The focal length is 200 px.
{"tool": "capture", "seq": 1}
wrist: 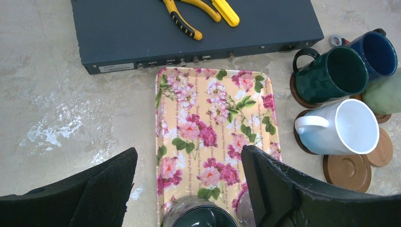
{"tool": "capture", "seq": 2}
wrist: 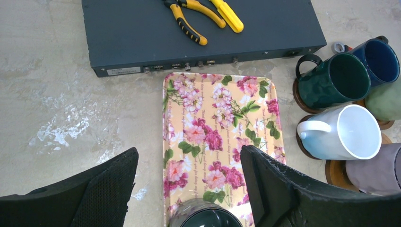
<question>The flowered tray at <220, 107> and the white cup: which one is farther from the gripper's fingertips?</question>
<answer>the white cup</answer>
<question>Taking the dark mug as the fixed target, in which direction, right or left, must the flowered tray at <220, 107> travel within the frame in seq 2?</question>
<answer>right</answer>
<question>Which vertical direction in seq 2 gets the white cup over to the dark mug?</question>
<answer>up</answer>
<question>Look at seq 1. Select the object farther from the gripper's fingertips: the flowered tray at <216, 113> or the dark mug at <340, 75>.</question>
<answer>the dark mug</answer>
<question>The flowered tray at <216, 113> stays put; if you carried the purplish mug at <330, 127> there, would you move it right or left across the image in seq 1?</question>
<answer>left</answer>
